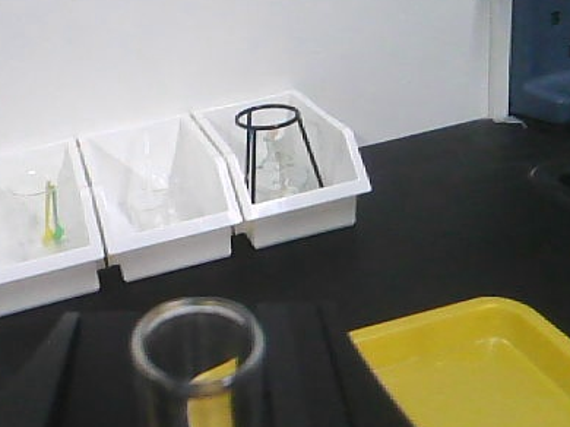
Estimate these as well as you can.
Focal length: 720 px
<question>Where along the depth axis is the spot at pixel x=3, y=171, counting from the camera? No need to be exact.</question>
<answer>About 90 centimetres.</answer>
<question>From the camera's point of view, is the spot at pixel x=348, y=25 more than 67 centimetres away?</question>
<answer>Yes.</answer>
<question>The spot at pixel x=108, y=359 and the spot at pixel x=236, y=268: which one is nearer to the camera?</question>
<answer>The spot at pixel x=108, y=359.</answer>
